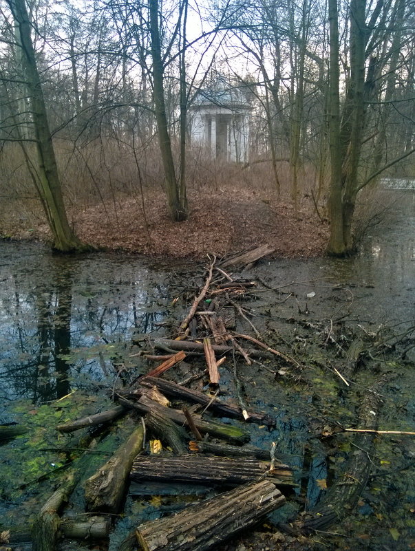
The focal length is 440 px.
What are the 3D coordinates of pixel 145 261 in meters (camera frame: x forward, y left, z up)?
(12.96, 1.81, 0.42)

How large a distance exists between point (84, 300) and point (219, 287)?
2.87m

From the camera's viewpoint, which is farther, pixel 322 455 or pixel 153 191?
pixel 153 191

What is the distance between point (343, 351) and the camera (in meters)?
6.39

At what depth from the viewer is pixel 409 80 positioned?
12750 millimetres

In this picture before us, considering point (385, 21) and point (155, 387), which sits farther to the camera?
point (385, 21)

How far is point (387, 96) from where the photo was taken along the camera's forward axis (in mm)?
17250

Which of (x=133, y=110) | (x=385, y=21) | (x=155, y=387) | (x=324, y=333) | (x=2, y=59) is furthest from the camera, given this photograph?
(x=133, y=110)

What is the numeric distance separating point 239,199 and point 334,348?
37.2 feet

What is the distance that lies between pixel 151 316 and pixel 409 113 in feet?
46.5

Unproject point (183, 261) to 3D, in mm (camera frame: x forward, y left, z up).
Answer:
(12883, 699, 419)

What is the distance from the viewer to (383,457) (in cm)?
420

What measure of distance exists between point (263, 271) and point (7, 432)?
8.08 metres

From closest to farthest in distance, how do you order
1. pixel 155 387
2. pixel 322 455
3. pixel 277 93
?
1. pixel 322 455
2. pixel 155 387
3. pixel 277 93

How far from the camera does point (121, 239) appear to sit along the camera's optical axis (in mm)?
14500

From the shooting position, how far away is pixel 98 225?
1545 centimetres

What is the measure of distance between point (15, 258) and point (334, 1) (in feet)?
35.7

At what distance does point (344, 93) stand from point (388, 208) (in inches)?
189

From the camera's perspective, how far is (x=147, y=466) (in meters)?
3.91

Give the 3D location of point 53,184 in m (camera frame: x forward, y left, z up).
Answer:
(12.71, 4.41, 2.62)

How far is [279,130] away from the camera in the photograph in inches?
872

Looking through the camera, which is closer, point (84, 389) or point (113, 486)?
point (113, 486)

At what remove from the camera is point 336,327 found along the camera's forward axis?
7340 millimetres
